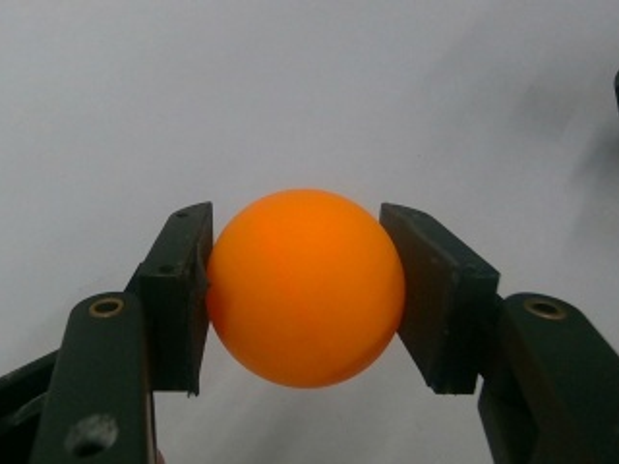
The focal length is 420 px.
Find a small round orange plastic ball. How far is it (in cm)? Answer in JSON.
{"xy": [306, 302], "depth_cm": 7.8}
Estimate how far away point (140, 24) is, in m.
0.279
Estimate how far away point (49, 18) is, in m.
0.280
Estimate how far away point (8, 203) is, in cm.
19.3
